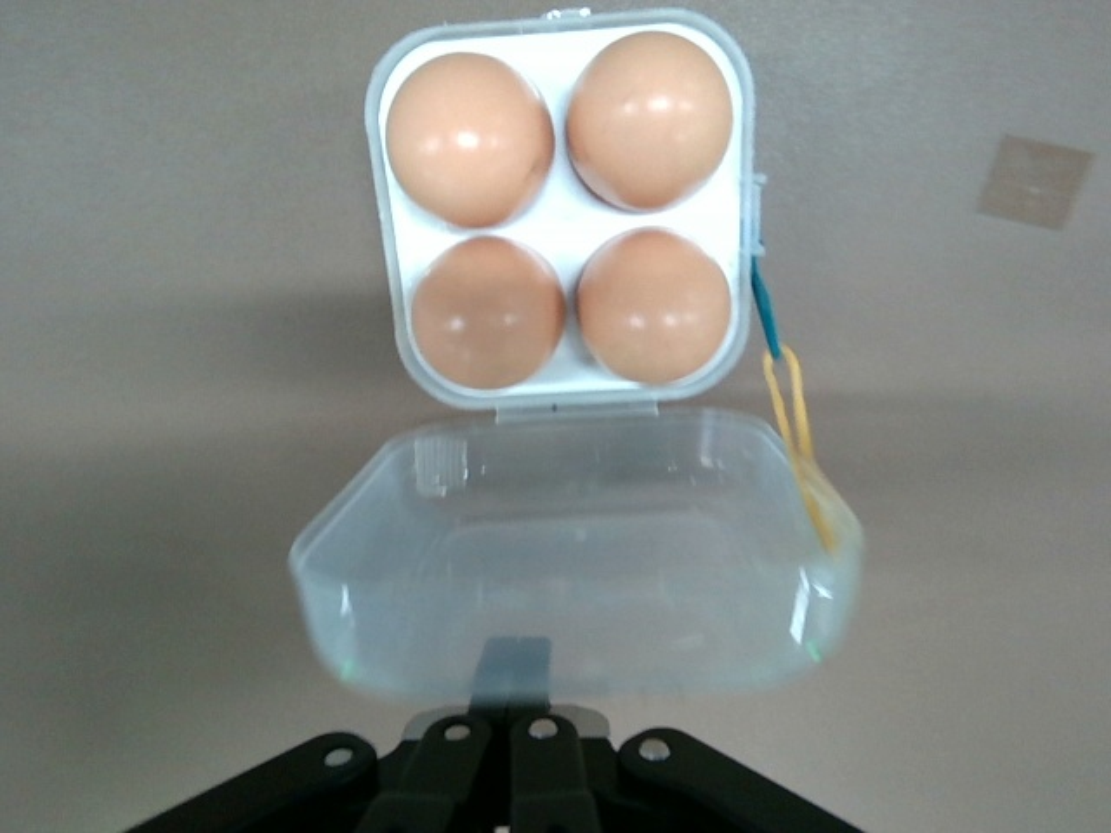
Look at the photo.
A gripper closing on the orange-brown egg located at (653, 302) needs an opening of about 4 cm.
